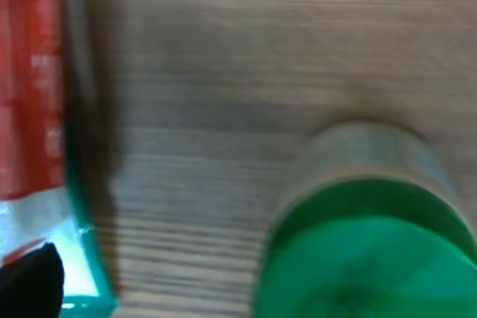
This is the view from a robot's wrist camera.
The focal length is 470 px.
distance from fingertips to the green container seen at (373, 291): 3.5 centimeters
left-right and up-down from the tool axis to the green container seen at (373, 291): 2.1 centimeters right / 2.2 centimeters down
